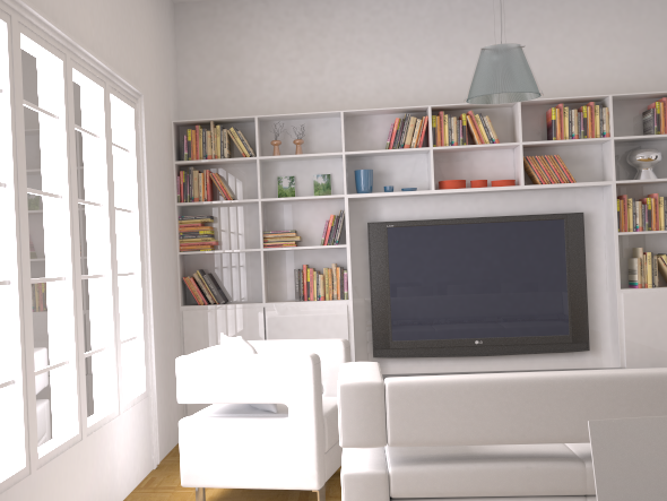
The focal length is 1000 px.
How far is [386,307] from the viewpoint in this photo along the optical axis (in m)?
7.98

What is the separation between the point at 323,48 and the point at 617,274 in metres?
2.89

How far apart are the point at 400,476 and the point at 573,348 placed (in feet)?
14.1

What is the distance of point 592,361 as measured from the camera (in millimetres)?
8019

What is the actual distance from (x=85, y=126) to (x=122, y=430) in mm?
1767

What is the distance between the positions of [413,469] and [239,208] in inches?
175

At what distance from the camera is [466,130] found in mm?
7831

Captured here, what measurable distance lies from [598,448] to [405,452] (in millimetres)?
1850

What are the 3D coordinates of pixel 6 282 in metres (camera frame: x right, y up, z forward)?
(-1.34, -0.13, 4.02)

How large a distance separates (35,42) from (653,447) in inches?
127

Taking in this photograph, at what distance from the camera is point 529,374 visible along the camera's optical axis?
156 inches

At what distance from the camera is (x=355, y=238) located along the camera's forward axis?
807 centimetres

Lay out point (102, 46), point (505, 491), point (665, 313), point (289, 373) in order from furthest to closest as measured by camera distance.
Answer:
point (665, 313)
point (102, 46)
point (289, 373)
point (505, 491)

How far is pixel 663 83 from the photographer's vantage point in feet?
26.6

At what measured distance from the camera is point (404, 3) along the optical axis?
8.16m

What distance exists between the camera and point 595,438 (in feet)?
7.99

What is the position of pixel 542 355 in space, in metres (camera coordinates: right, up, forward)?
(1.62, -0.82, 8.03)

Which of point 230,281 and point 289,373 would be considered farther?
point 230,281

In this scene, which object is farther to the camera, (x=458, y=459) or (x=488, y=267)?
(x=488, y=267)

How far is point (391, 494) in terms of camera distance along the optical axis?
13.0 ft

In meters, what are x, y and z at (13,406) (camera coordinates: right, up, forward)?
(-1.33, -0.65, 4.05)

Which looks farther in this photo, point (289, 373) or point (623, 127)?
point (623, 127)

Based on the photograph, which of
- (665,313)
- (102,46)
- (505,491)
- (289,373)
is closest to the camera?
(505,491)
